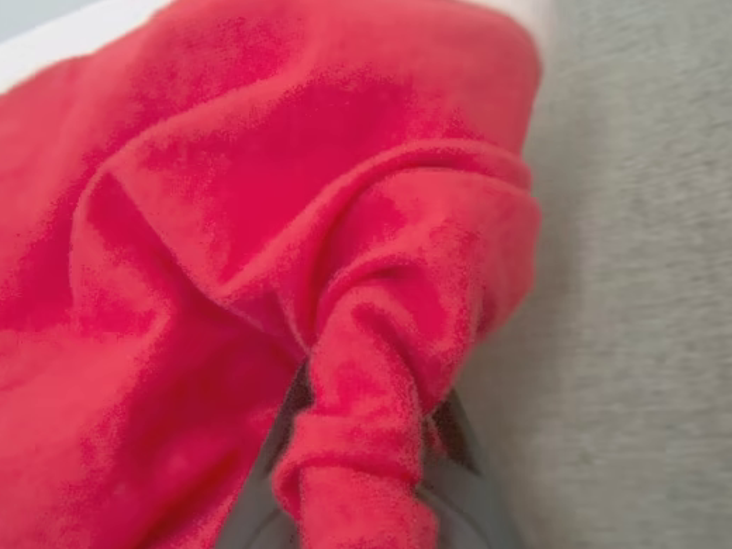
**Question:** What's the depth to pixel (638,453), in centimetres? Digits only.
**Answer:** 9.1

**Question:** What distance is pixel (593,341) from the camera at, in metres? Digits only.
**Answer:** 0.104

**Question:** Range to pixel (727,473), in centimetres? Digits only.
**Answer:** 8.4

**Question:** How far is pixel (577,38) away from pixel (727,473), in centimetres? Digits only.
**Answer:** 10.5

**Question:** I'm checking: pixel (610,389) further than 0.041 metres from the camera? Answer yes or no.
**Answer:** Yes.

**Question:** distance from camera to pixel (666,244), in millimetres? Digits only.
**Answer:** 109

